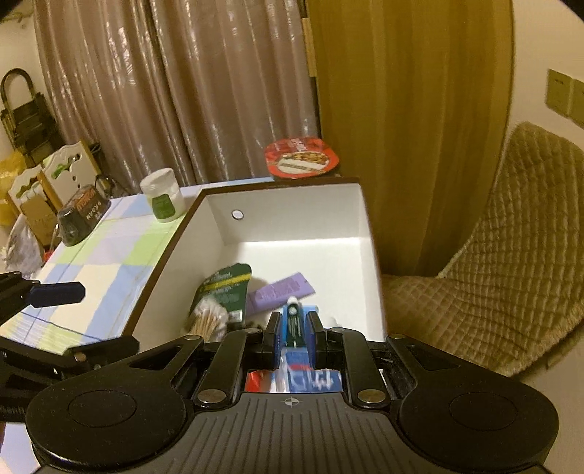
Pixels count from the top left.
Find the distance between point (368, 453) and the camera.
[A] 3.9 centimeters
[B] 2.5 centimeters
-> A
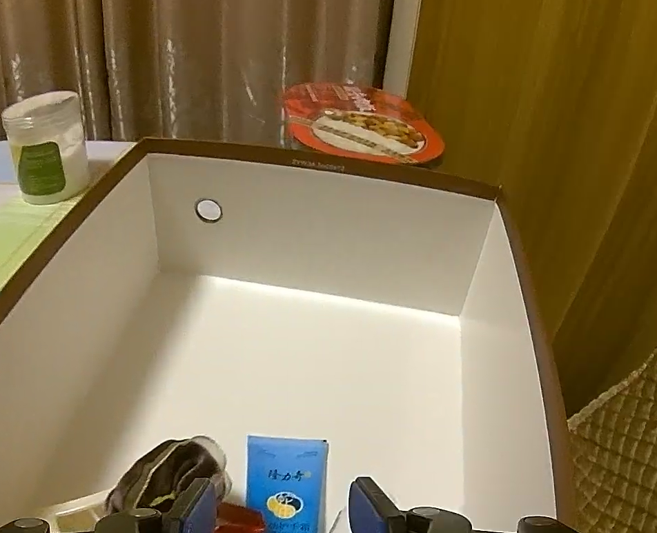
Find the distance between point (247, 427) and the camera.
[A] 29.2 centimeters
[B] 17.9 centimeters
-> A
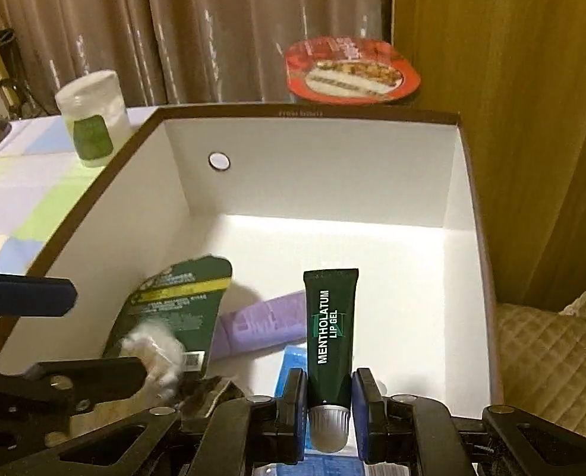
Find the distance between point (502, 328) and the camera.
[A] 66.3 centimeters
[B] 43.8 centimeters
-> A
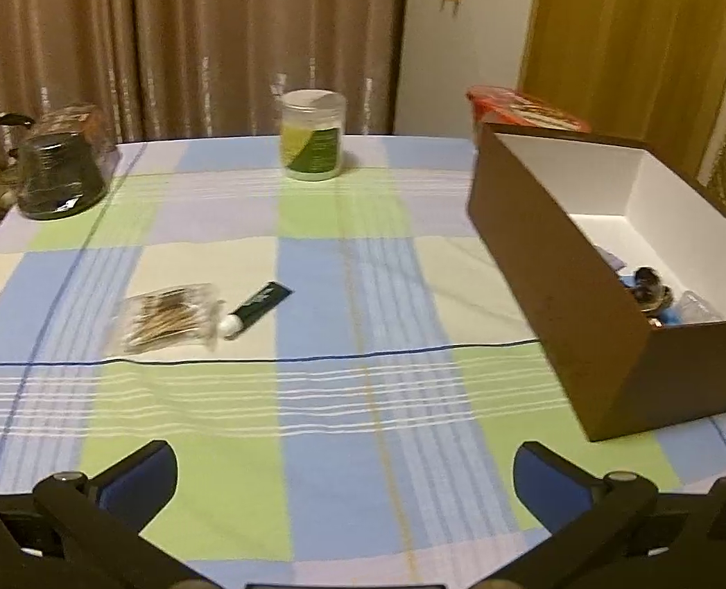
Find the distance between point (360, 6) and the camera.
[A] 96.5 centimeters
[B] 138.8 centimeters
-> B
